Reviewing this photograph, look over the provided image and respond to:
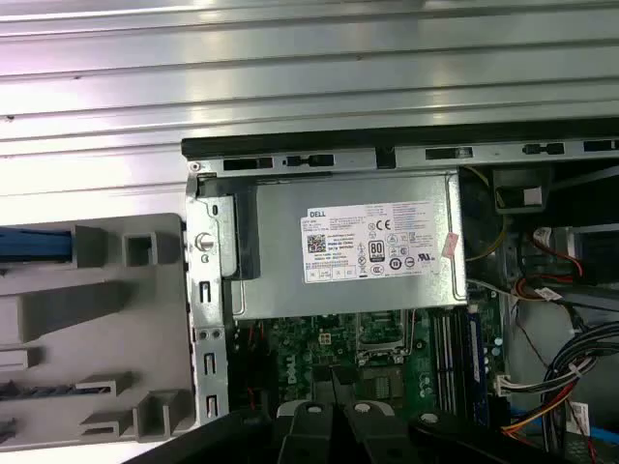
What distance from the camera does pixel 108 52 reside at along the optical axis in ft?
1.261

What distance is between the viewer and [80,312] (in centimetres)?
29.9

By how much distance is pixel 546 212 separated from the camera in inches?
12.20

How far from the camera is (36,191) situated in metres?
0.377

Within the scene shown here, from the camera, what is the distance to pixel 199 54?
0.386 m

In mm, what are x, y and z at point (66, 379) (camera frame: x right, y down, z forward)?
(-229, 136, 361)

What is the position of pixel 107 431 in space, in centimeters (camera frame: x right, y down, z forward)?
(-17.9, 17.6, 34.1)

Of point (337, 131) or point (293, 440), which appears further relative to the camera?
point (337, 131)

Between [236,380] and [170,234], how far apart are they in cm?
19.6

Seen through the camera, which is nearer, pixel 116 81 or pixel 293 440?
pixel 293 440

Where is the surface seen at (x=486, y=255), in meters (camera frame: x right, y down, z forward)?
(0.173, 0.019, 0.367)

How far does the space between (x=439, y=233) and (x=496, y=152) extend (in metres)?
0.055

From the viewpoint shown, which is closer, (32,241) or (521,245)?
(32,241)

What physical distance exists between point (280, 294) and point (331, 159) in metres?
0.081

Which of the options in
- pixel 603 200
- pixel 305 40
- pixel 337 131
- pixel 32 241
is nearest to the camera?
pixel 337 131

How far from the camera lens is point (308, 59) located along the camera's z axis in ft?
1.276

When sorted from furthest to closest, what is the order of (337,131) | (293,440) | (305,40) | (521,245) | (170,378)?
1. (305,40)
2. (170,378)
3. (521,245)
4. (337,131)
5. (293,440)

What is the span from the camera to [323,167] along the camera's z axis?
21.3 centimetres

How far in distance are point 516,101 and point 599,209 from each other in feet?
0.591

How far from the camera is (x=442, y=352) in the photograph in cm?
35.5

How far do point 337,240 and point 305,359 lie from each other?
173 mm

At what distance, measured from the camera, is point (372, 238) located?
0.221 m

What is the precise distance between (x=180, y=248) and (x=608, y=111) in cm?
45.8
